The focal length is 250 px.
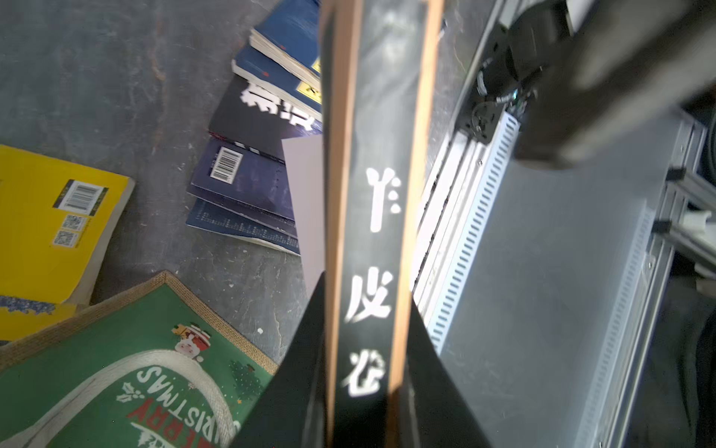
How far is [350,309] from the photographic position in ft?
0.187

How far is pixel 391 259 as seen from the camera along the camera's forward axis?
0.057 meters

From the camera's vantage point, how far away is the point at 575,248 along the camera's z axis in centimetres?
48.7

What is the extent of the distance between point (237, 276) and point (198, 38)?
30.3 centimetres

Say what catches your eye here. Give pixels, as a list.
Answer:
- canvas bag (116,350)

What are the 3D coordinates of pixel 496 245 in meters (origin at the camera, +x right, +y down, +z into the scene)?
(0.248, 0.045, 0.445)

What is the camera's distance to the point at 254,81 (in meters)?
0.308

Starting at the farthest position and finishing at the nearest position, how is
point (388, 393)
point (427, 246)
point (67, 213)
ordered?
point (427, 246)
point (67, 213)
point (388, 393)

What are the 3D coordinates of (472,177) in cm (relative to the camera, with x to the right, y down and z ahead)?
(19.8, -6.6, 43.4)

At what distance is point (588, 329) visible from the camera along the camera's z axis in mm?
472

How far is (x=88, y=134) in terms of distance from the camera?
0.297 m

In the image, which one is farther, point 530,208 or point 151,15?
point 530,208

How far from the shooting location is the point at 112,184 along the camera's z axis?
28.9 cm

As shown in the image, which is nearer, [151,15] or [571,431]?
[151,15]

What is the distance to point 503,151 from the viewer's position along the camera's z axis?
45.1cm

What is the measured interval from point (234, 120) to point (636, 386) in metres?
0.811

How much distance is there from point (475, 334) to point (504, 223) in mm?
190

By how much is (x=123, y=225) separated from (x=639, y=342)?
88.3cm
